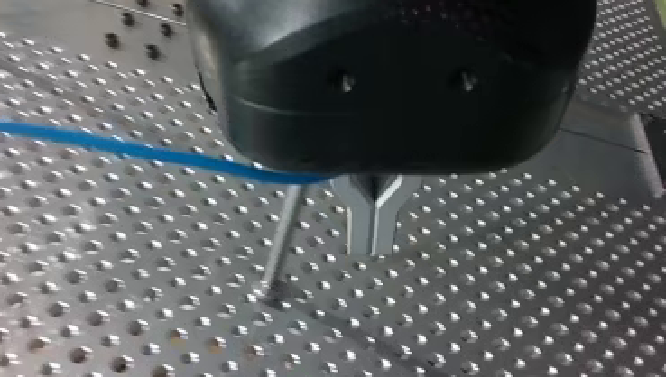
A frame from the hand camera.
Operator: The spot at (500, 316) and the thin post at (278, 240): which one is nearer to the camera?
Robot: The thin post at (278, 240).
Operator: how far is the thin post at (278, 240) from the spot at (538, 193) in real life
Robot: Approximately 232 mm.
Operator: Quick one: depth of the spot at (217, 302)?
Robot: Approximately 294 mm.
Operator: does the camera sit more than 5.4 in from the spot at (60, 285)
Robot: Yes.
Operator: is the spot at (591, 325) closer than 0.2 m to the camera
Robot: No.
